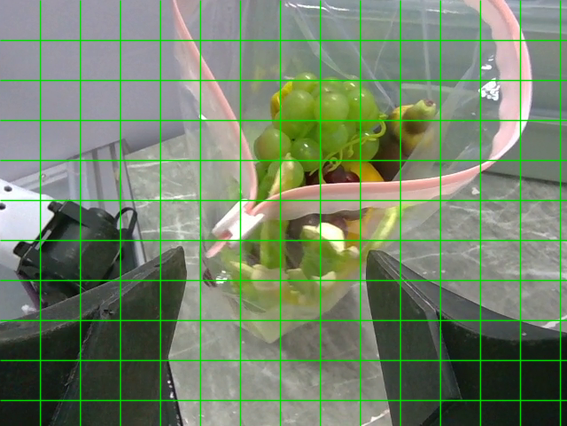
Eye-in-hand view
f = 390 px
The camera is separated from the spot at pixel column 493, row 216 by 0.479m.
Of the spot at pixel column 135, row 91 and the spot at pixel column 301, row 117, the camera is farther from the spot at pixel column 135, row 91.
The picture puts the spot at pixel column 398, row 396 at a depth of 0.108m.
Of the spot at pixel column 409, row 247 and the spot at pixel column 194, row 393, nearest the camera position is the spot at pixel column 194, row 393.
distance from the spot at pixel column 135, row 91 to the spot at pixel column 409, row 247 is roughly 0.476m
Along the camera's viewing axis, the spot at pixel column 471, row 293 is 0.422m out.
